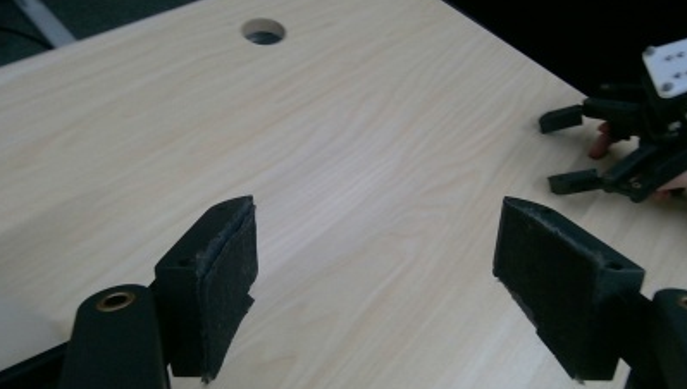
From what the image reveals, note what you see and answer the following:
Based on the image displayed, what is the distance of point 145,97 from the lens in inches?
13.51

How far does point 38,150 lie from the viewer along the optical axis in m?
0.298

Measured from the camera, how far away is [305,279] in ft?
0.915

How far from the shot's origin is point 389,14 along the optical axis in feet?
1.560

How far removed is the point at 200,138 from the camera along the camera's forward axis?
32.9 centimetres

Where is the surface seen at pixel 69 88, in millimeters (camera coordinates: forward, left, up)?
(335, 246, 95)

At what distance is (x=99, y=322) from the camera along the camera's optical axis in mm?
60

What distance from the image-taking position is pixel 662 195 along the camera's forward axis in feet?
1.244

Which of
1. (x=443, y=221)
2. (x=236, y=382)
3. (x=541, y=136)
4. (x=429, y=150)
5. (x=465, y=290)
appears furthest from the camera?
(x=541, y=136)

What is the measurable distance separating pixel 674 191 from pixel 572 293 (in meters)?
0.439

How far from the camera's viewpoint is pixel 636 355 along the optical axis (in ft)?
0.220

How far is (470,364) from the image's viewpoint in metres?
0.267

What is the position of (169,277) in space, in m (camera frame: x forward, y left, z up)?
(0.067, 0.031, -0.015)

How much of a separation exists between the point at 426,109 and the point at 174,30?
0.280 m

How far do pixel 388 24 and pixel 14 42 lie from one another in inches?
52.38

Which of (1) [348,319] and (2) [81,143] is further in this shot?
(2) [81,143]

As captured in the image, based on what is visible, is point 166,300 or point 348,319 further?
point 348,319

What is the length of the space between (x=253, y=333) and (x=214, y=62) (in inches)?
10.65

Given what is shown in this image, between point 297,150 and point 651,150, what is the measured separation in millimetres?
303

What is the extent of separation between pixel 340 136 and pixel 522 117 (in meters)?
0.216

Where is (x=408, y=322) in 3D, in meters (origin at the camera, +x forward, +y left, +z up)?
(0.276, -0.049, -0.095)

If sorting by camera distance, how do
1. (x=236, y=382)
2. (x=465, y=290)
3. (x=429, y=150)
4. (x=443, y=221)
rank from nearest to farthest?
(x=236, y=382)
(x=465, y=290)
(x=443, y=221)
(x=429, y=150)

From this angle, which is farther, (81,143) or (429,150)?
(429,150)
